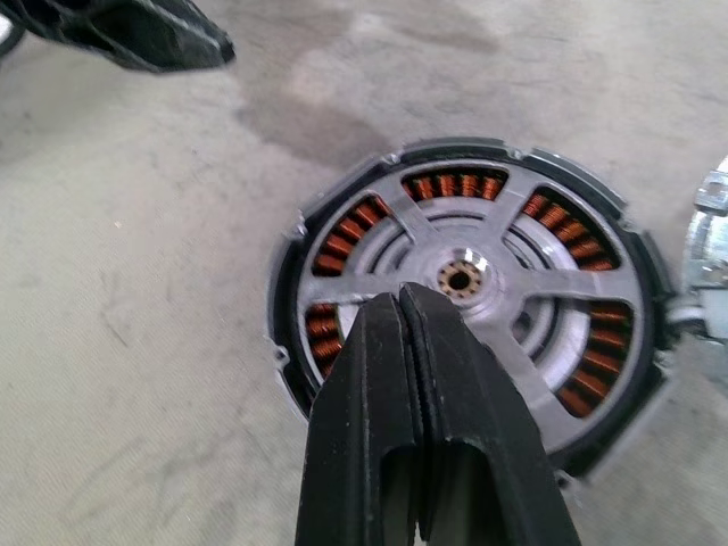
(1) Between the surface at column 637, row 88 and the surface at column 543, row 275, which is nearer the lens?
Solution: surface at column 543, row 275
(2) Between the surface at column 22, row 396 and the surface at column 554, row 468, which is nearer the lens?
Solution: surface at column 554, row 468
(3) Between the surface at column 147, row 403 and the surface at column 648, row 284, which is nearer the lens?
Solution: surface at column 648, row 284
(4) How far is the surface at column 192, row 267 from me, looking through this camera in centimetres? Just the number.
Solution: 15.8
(5) How much is the distance from the surface at column 543, row 275 to the surface at column 192, row 267 in centimetres? Just the number.
Solution: 11.4
